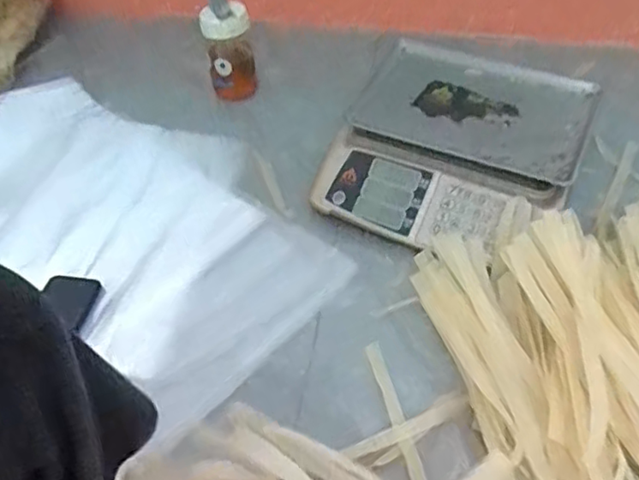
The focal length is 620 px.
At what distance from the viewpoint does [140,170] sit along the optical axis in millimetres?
948

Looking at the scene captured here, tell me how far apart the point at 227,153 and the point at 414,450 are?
1.772 ft

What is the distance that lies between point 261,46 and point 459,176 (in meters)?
0.702

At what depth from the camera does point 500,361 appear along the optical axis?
2.322 ft

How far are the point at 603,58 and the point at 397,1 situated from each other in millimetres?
483

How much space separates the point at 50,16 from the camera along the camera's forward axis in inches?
45.64

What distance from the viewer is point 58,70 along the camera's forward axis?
1.146m

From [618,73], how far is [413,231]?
1.917 ft

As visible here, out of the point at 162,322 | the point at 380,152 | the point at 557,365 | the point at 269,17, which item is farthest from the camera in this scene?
the point at 269,17

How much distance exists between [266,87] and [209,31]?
0.505 metres

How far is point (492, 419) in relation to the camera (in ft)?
2.189

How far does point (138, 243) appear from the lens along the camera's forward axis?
875mm

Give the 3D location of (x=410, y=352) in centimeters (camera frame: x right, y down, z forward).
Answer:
(11.3, 13.9, 76.3)

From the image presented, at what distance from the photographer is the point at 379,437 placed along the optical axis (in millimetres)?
683

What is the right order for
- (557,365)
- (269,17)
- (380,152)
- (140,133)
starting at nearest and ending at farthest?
(557,365)
(380,152)
(140,133)
(269,17)

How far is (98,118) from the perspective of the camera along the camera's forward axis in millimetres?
1069

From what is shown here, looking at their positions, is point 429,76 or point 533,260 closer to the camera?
point 533,260

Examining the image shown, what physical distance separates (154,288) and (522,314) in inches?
18.78

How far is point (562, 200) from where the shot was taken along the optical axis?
0.823 metres

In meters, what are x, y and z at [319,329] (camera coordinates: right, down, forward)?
(-0.001, 0.115, 0.795)

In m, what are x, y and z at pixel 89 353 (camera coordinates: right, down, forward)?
(-0.173, 0.085, 0.466)

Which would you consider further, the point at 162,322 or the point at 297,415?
the point at 162,322
